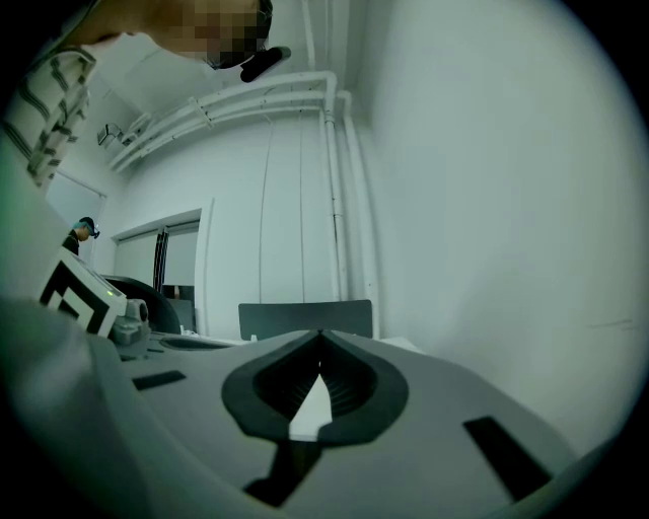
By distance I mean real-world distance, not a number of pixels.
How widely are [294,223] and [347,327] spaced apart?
2.469 feet

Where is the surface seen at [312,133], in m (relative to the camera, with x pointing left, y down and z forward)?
(0.109, -1.130, 1.172)

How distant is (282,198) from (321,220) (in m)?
0.348

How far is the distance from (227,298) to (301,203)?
86.7 centimetres

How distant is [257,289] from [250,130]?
1.561 m

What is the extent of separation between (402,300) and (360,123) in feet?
5.432

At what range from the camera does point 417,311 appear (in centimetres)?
78.3

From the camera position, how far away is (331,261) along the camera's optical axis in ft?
3.029

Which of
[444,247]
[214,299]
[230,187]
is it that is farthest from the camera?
[230,187]

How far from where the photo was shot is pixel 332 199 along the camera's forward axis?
100.5 cm

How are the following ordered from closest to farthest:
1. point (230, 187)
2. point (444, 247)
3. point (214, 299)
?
point (444, 247) < point (214, 299) < point (230, 187)

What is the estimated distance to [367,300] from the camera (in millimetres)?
831

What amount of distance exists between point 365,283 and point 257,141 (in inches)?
61.26

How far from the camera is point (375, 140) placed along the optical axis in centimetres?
115.4

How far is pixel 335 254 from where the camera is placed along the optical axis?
3.051 ft

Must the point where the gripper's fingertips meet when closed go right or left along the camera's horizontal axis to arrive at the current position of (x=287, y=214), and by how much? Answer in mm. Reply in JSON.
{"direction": "left", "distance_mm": 259}

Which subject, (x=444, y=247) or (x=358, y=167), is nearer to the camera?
(x=444, y=247)

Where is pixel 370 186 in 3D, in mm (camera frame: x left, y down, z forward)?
(-351, -552, 1095)

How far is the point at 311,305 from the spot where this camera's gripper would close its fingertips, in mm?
763

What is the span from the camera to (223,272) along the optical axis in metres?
1.002

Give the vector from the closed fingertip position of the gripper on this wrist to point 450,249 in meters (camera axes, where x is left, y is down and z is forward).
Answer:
(-0.530, -0.086, 0.429)

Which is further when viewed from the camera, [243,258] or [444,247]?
[243,258]

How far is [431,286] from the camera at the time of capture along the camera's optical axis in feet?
2.191

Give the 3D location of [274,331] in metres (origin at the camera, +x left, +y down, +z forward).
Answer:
(0.294, 0.432, 0.822)

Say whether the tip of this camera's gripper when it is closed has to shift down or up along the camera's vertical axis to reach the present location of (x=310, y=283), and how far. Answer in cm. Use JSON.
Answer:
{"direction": "down", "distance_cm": 11.3}

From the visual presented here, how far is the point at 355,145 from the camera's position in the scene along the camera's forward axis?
109.0 cm

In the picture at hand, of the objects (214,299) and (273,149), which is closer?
(214,299)
